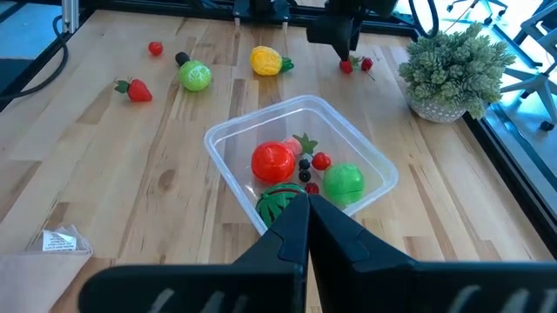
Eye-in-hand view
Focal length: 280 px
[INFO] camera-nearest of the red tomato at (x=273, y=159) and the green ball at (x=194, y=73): the red tomato
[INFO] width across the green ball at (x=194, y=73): 0.050 m
